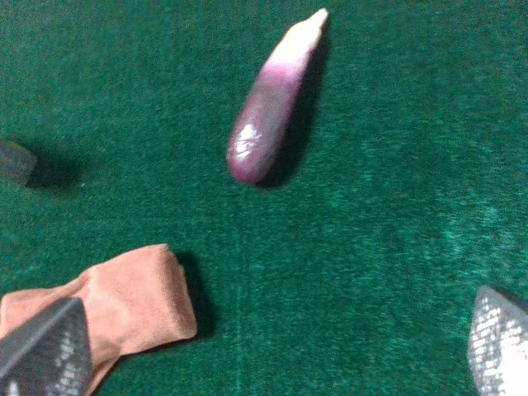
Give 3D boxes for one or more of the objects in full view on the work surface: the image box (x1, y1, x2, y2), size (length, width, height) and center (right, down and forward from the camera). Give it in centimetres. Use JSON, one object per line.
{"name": "purple eggplant", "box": [226, 9, 328, 184], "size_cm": [17.4, 4.0, 4.3], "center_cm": [1.4, -9.4, 44.0]}

